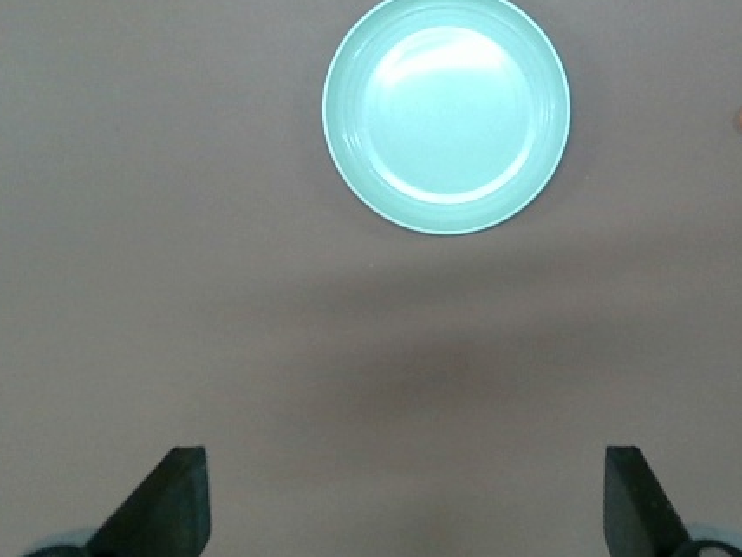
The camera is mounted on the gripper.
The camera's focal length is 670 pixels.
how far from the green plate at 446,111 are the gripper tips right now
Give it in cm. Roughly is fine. 41
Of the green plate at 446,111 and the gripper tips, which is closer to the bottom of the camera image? the gripper tips
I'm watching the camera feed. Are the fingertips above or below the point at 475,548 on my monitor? above
